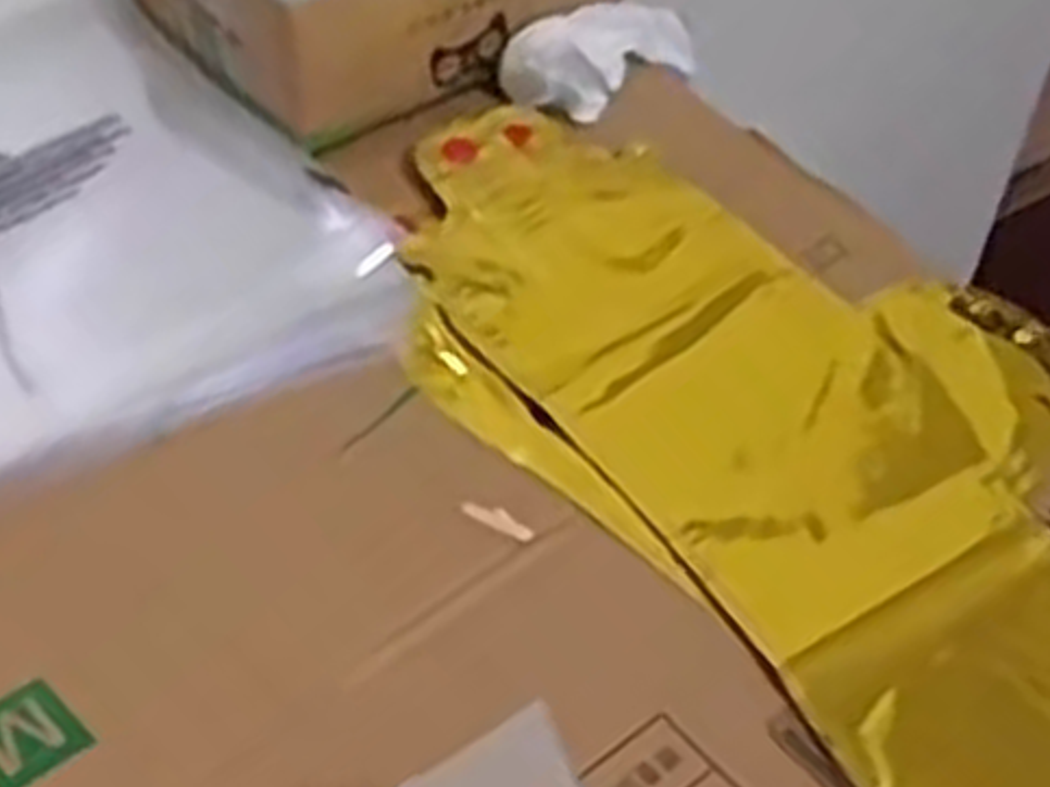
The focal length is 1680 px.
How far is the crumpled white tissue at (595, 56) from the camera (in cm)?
74.8
